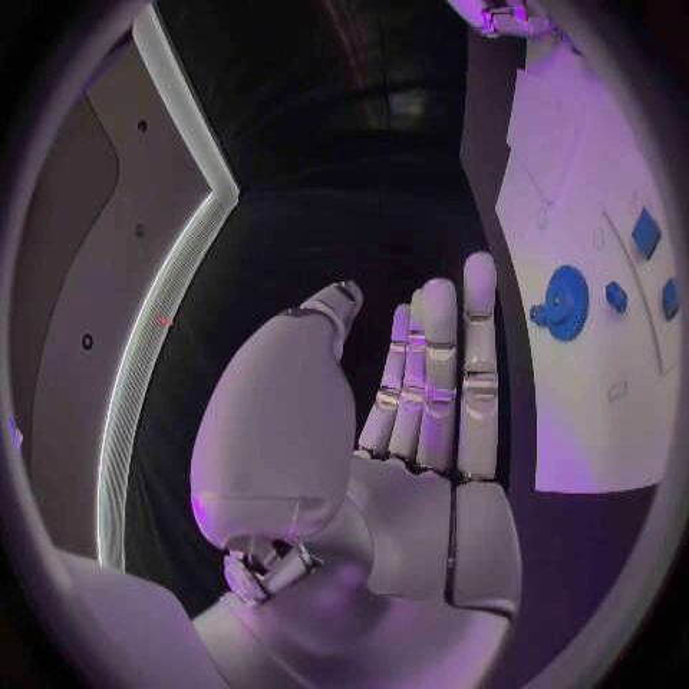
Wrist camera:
Looking through the camera, the point at 203,216 is about 1063 mm away.
The depth at the point at 211,221 is 1118 mm.
From the point at 211,221 to the point at 203,216 it is 75 mm.
